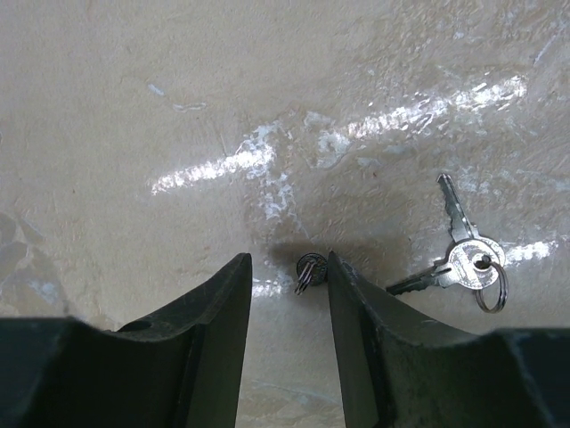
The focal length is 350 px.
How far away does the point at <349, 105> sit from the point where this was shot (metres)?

Roughly 0.142 metres.

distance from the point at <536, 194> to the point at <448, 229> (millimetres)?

Approximately 33 millimetres.

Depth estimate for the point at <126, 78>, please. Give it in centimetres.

Looks like 16.7 centimetres.

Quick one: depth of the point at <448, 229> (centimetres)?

Around 13.9 centimetres.

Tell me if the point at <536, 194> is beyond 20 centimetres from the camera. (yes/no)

no

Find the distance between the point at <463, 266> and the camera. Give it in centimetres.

Roughly 13.8 centimetres.

